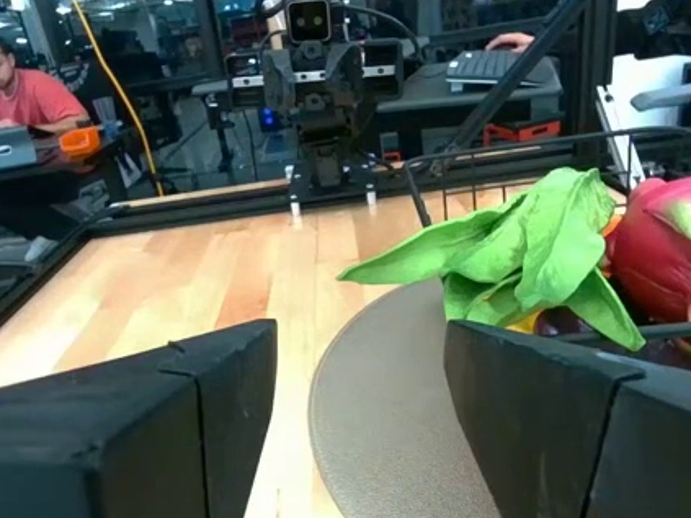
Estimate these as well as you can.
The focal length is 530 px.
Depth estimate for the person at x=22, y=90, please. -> Maybe 1.99 m.
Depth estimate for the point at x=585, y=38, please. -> Maybe 0.70 m.
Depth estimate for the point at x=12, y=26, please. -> Maybe 2.69 m.
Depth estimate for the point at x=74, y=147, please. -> Maybe 1.88 m.
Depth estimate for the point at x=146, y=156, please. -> Maybe 2.40 m.
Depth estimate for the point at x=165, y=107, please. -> Maybe 3.10 m.
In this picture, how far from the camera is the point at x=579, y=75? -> It's roughly 0.73 m from the lens.
